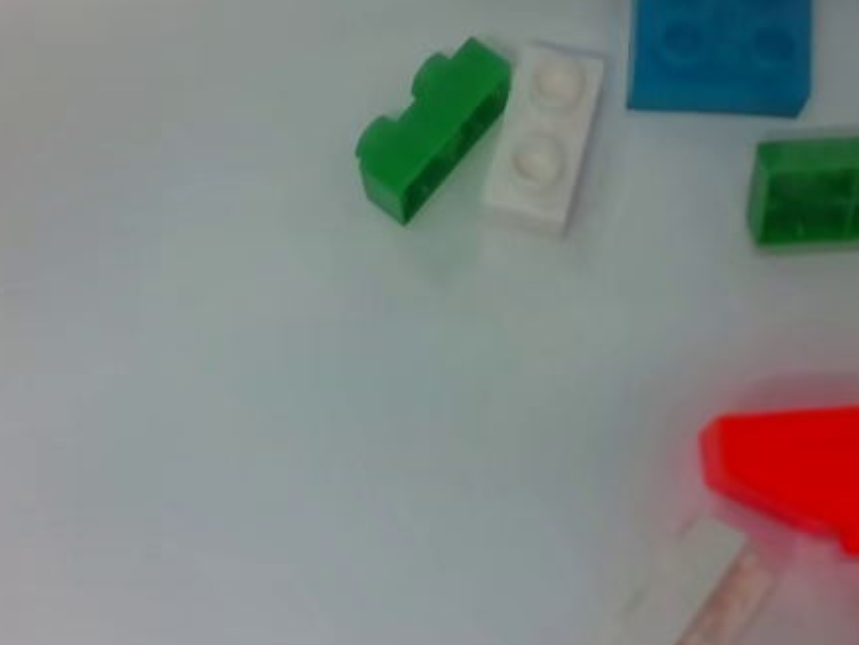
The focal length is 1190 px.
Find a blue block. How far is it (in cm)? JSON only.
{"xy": [722, 20], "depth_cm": 21.8}
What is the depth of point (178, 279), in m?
0.220
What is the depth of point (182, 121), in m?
0.228
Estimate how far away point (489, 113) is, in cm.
21.8
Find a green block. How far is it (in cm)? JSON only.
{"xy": [848, 188], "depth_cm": 20.6}
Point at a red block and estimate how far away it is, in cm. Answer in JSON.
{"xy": [820, 468], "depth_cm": 19.4}
